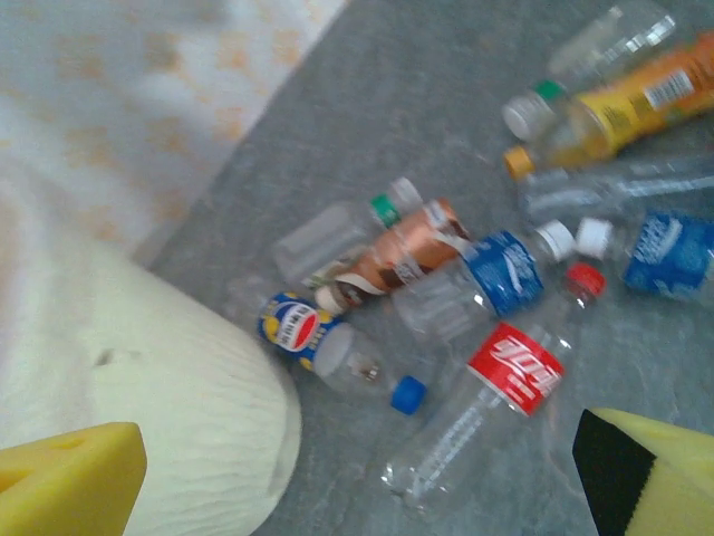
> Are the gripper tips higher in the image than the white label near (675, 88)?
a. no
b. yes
a
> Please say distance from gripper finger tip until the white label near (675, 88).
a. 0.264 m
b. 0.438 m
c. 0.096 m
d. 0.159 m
b
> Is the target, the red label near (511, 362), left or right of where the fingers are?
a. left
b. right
b
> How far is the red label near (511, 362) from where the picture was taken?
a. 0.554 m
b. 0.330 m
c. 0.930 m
b
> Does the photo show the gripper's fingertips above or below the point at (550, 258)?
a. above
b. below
b
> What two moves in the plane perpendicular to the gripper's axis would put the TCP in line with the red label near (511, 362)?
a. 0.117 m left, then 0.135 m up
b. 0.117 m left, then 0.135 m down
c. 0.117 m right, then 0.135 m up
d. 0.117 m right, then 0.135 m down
d
